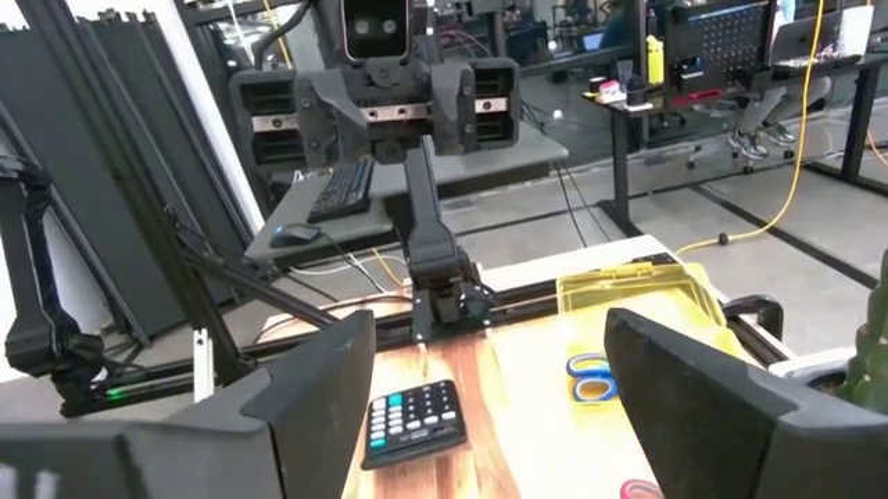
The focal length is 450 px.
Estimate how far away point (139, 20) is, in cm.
269.9
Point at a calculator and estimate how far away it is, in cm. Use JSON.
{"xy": [414, 416], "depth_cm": 54.2}
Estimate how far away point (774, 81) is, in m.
2.10
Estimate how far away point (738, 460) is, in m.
0.06
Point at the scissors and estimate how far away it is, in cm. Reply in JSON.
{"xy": [587, 365], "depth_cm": 57.3}
